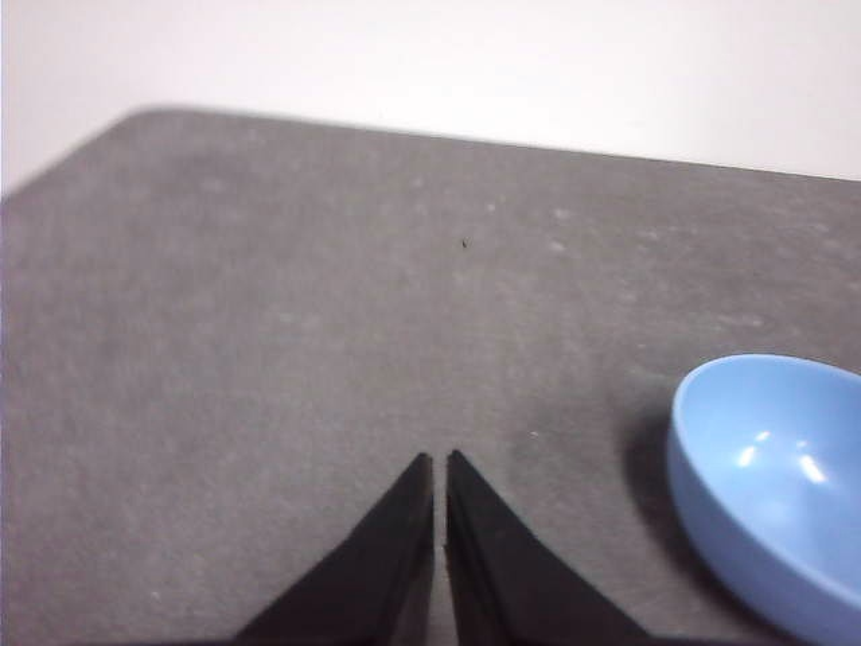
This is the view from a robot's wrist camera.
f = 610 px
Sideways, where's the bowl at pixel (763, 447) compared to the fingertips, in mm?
Right by 154 millimeters

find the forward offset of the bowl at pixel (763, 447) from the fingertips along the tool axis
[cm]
15.0 centimeters

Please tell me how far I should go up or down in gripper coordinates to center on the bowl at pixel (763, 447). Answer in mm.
Down by 88 millimeters

